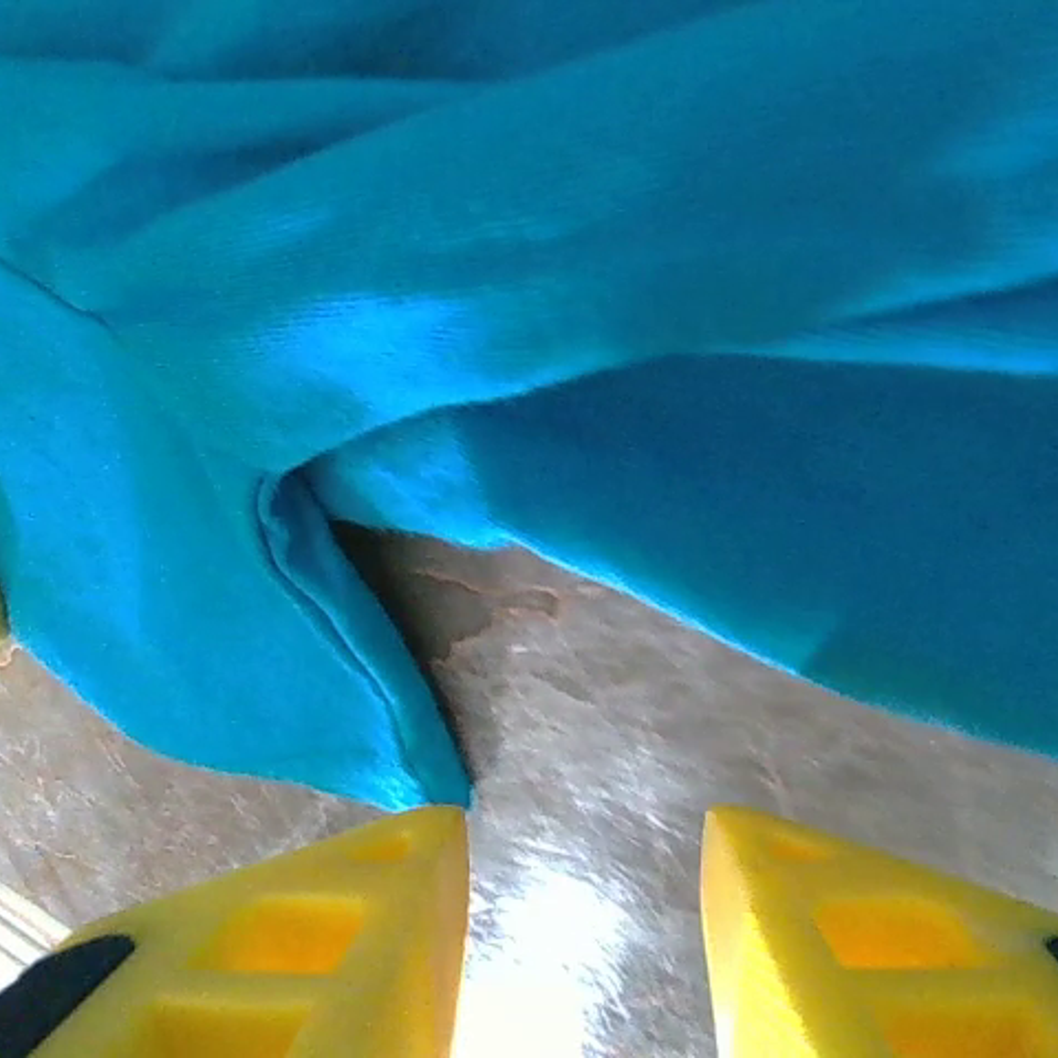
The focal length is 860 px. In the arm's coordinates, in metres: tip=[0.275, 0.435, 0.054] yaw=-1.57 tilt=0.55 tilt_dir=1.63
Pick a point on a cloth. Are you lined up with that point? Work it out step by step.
Cloth: at (847, 329)
Going straight down, the gripper lands at: (704, 695)
Offset right in the image ≈ 0.015 m
Offset up in the image ≈ 0.054 m
Image right, in the arm's axes = (cos(yaw), sin(yaw)) = (cos(-1.57), sin(-1.57)) = (0.001, -1.000)
Image up, in the arm's axes = (-sin(yaw), cos(yaw)) = (1.000, 0.001)
Move = offset right * image right + offset up * image up = 0.015 * (0.001, -1.000) + 0.054 * (1.000, 0.001) = (0.054, -0.015) m
New position = tip + move = (0.275, 0.435) + (0.054, -0.015) = (0.329, 0.420) m
Length of the move = sqrt(0.054^2 + (-0.015)^2) = 0.056 m
Lined up (within 0.02 m)? 0.056 >= 0.02, so no
